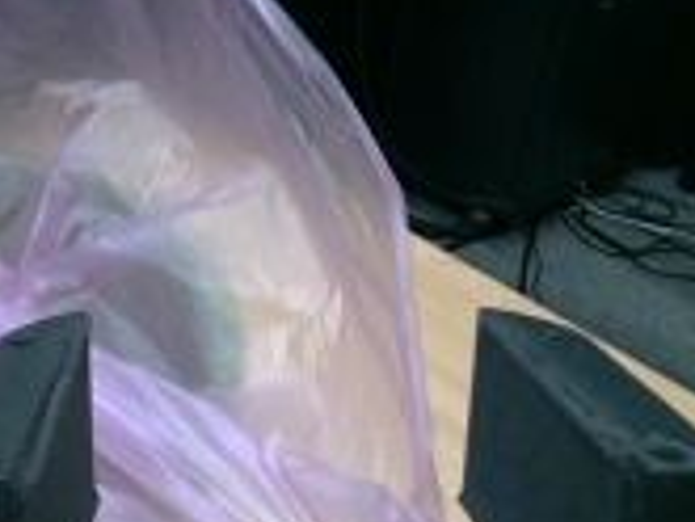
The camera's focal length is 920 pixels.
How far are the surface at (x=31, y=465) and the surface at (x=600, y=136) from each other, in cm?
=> They're about 209.5 cm apart.
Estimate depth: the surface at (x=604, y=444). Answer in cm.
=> Looks like 7.7 cm.
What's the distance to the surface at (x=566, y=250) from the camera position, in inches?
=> About 80.6 in.
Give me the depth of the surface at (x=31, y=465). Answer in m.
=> That's 0.070 m.
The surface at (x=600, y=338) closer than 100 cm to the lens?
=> no
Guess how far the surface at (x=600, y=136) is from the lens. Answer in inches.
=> The camera is 81.6 in from the surface at (x=600, y=136).
